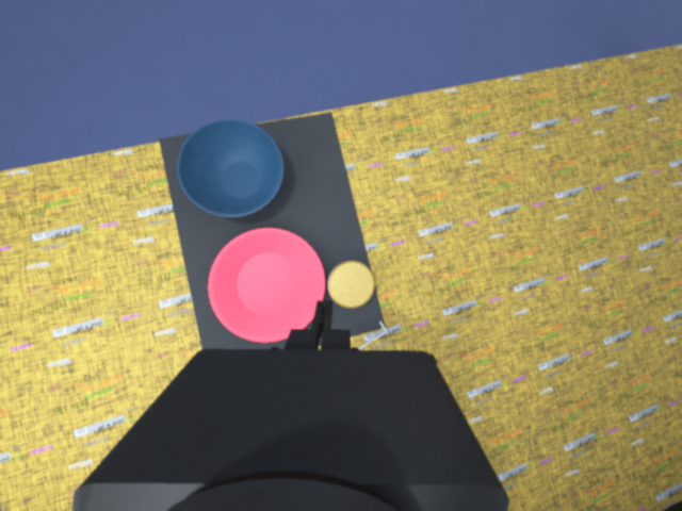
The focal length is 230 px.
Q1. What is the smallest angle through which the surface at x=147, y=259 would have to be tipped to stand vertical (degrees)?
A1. approx. 90°

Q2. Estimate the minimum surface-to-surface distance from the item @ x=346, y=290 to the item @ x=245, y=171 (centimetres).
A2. approx. 16 cm

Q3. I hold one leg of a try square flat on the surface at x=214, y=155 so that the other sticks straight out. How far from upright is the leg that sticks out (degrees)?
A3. approx. 43°

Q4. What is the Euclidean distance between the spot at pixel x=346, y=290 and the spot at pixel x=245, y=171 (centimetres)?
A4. approx. 29 cm

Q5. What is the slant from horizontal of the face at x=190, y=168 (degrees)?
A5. approx. 62°

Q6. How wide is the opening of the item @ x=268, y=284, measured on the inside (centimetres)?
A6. approx. 19 cm

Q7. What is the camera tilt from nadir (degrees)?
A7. approx. 8°

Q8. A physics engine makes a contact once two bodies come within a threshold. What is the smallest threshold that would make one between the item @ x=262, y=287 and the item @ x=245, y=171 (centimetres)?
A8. approx. 3 cm

